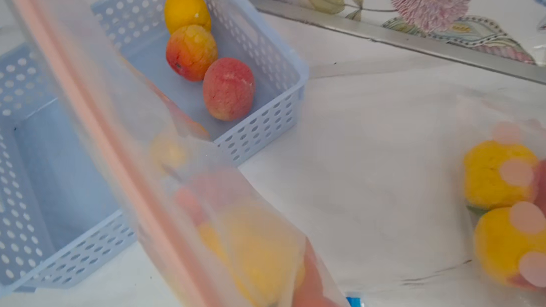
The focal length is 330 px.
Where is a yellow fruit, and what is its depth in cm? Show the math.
Pixel: (186, 9)
Opposite edges: (164, 11), (207, 9)
Apparent span = sqrt((207 - 164)^2 + (11 - 9)^2) = 43 px
Actual span ≈ 5.5 cm
Distance from the camera = focal length * actual span / apparent span = 330 * 5.5 / 43 = 42.2 cm
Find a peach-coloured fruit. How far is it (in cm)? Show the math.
Pixel: (229, 77)
Opposite edges: (203, 89), (254, 89)
Apparent span = 254 - 203 = 51 px
Actual span ≈ 5.9 cm
Distance from the camera = focal length * actual span / apparent span = 330 * 5.9 / 51 = 38.2 cm
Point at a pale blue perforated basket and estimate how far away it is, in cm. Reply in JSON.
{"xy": [46, 221], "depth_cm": 38.6}
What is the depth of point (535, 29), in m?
0.414
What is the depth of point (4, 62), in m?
0.392
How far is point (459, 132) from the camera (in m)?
0.380
